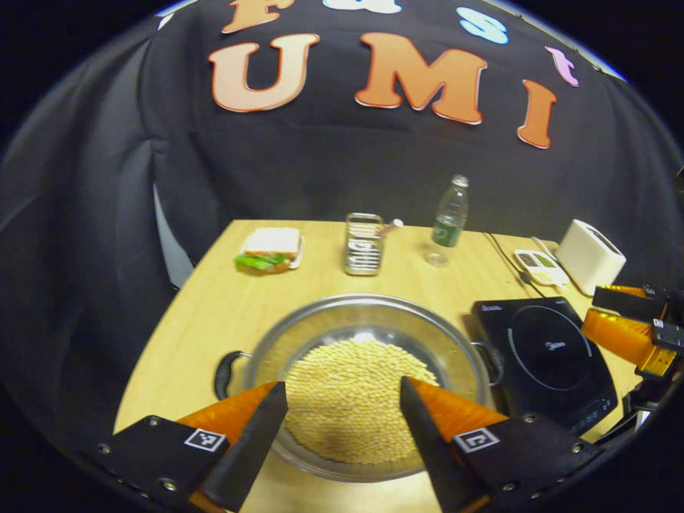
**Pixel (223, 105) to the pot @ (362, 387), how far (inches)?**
28.5 inches

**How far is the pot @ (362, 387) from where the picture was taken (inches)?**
9.8 inches

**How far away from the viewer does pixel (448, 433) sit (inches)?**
2.6 inches

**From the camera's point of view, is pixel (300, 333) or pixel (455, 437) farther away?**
pixel (300, 333)

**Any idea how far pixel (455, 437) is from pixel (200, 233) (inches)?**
31.9 inches

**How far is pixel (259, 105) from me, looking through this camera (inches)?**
18.6 inches

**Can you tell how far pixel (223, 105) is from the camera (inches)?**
18.2 inches

